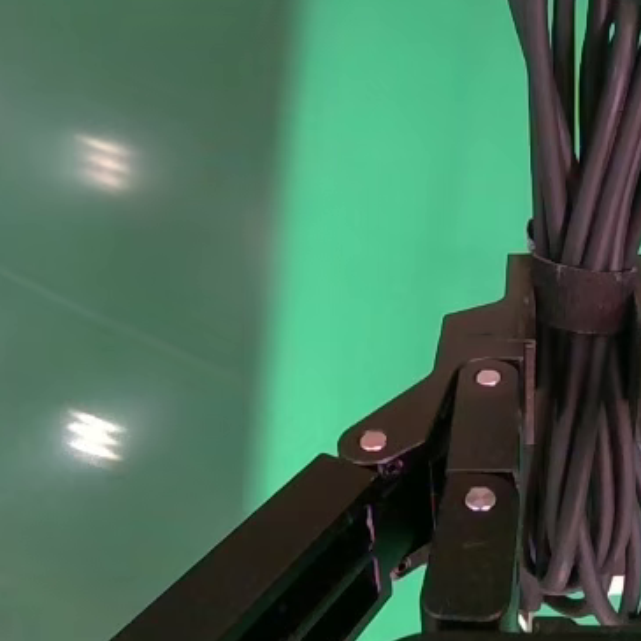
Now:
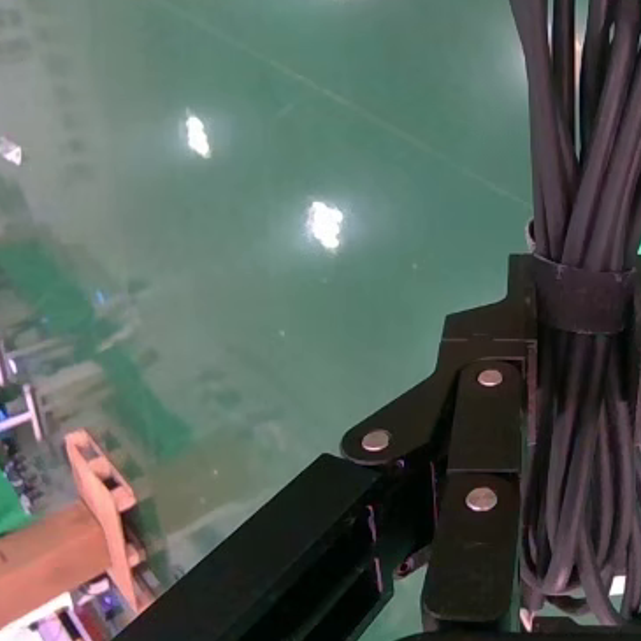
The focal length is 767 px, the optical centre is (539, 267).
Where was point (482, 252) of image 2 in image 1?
[130, 476]
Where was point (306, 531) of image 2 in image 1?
on the gripper
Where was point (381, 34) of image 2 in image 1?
[7, 249]
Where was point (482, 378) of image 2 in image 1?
on the gripper
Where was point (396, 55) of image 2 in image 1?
[23, 271]
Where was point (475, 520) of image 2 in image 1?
on the gripper
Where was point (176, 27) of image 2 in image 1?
out of view
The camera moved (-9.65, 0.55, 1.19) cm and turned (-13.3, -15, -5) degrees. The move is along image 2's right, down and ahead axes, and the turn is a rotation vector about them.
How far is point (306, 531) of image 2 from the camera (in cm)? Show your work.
In image 1: it moves with the camera, so can't triangulate
Depth ≈ 9.1 cm
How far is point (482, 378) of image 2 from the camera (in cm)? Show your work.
In image 1: it moves with the camera, so can't triangulate
Depth ≈ 12.1 cm
